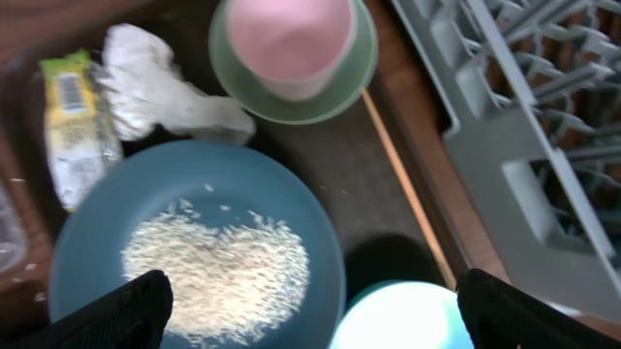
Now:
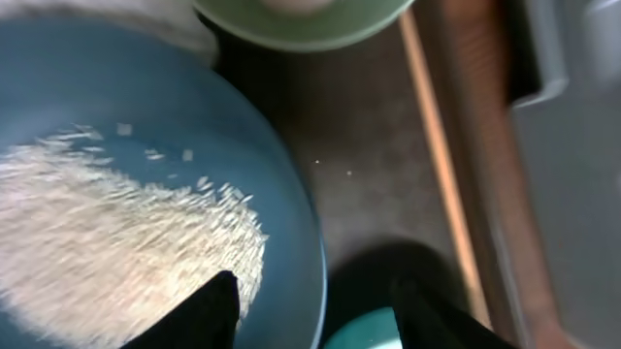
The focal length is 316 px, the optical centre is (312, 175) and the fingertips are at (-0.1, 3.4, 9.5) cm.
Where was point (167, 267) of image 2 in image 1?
[246, 275]
